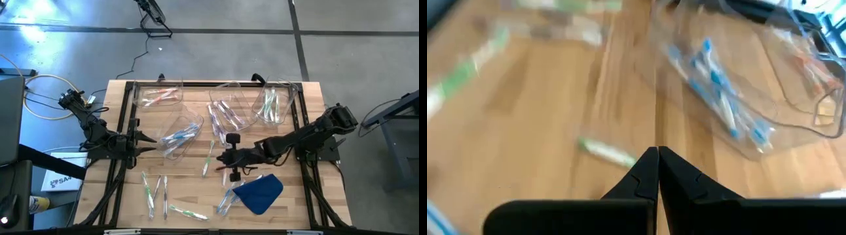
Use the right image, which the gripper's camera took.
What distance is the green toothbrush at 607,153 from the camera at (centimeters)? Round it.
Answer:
25 centimeters
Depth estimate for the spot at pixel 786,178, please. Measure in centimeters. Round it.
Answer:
30 centimeters
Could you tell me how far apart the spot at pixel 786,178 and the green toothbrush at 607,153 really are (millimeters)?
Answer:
252 millimeters
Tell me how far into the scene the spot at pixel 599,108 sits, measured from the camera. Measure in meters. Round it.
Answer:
0.28 meters
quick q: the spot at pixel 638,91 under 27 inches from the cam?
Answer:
yes
